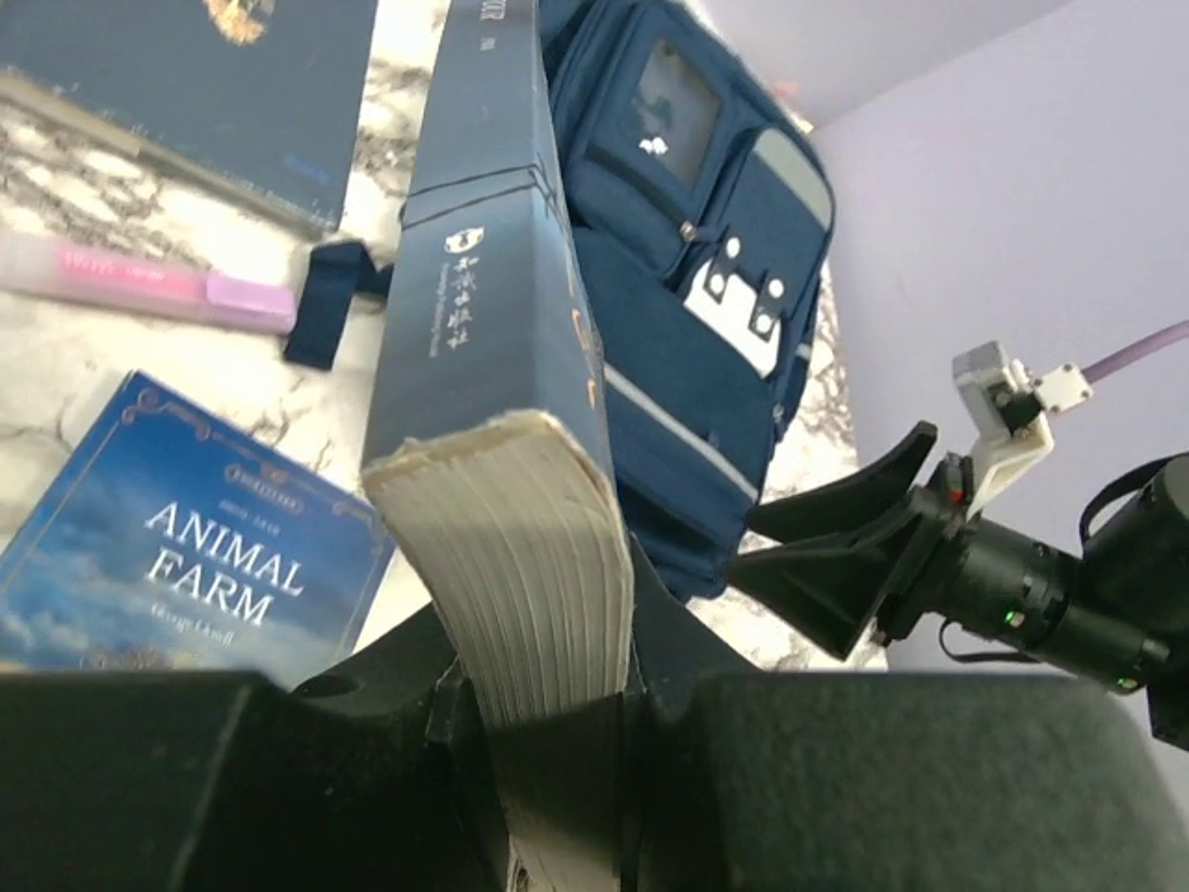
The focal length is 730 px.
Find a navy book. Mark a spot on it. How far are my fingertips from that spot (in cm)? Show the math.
Where the fingertips would meet: pixel (567, 547), depth ≈ 14.9 cm
Navy book: pixel (236, 93), depth ≈ 35.1 cm
Forward = object depth - fingertip depth = 35.1 - 14.9 = 20.2 cm
Right of the fingertips ≈ -17.1 cm
Down from the fingertips ≈ -19.5 cm
Straight-line distance = sqrt(forward^2 + right^2 + down^2) = sqrt(20.2^2 + (-17.1)^2 + (-19.5)^2) = 32.9 cm
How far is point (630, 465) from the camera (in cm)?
44.2
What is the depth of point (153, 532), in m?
0.30
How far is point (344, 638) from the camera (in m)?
0.36
